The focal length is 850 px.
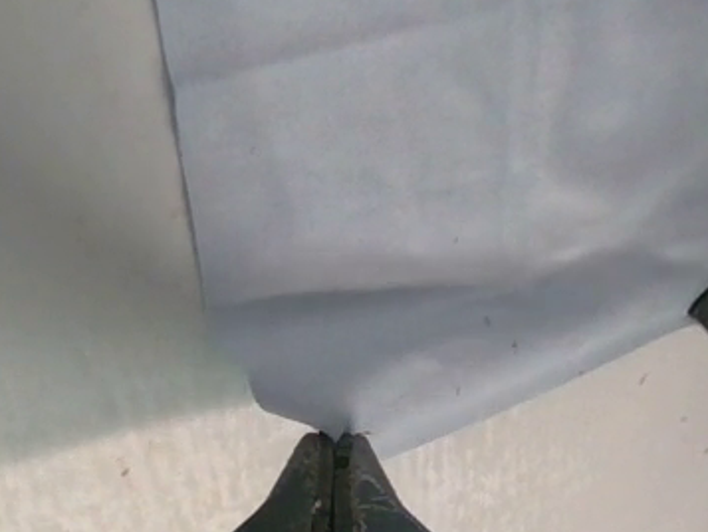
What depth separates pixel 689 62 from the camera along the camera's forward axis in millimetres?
178

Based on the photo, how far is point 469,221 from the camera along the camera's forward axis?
16.6 cm

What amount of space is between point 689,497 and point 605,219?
0.11 metres

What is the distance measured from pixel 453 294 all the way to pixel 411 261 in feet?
0.05

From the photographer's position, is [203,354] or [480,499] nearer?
[203,354]

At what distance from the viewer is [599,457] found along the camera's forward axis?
220mm

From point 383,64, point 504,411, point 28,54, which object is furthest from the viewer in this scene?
point 504,411

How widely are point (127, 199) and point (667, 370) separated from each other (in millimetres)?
149

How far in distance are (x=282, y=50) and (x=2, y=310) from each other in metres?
0.06

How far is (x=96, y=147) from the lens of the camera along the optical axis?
12.6cm

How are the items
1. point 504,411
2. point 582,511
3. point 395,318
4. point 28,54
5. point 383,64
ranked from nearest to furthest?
point 28,54 < point 383,64 < point 395,318 < point 504,411 < point 582,511

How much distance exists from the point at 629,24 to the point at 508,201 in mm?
40

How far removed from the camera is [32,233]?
126 mm

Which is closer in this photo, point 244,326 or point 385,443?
point 244,326

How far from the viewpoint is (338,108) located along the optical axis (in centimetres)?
14.3

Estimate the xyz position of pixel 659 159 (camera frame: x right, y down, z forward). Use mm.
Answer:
(65, -22, 185)

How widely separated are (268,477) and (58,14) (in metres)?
0.09

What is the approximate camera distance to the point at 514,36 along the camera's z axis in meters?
0.15

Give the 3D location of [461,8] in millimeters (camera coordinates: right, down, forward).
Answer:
(18, -43, 147)

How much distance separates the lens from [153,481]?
154 millimetres

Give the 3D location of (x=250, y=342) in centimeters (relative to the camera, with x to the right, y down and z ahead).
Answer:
(-1.9, 1.4, 15.3)

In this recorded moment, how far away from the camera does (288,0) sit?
131mm

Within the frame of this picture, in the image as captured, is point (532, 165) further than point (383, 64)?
Yes
